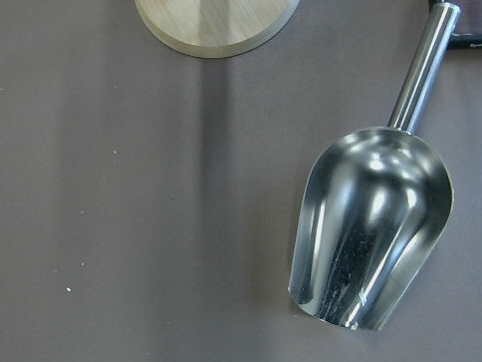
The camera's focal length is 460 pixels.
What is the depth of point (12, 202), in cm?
39.7
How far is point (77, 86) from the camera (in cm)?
40.8
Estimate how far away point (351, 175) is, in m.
0.334
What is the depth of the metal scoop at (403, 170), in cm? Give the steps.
Real size ~ 8.4 cm
Edge pixels: (339, 138), (452, 195)
Size in pixels = sqrt((452 - 339)**2 + (195 - 138)**2) = 127 px
Depth = focal length * real size / size in pixels = 460 * 8.4 / 127 = 30.4 cm
